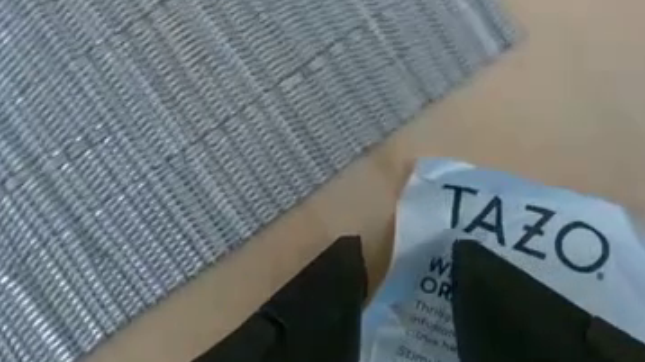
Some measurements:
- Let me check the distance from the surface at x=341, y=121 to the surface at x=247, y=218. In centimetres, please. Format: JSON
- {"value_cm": 2.3}
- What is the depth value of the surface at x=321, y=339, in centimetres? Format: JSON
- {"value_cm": 6.9}
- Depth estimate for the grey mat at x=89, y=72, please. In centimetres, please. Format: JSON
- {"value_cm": 9.8}
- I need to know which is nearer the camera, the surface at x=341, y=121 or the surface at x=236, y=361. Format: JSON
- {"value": "surface at x=236, y=361"}
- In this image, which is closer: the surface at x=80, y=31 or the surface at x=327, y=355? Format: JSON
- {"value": "surface at x=327, y=355"}
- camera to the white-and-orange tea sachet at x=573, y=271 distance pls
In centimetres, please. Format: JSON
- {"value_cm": 10.2}
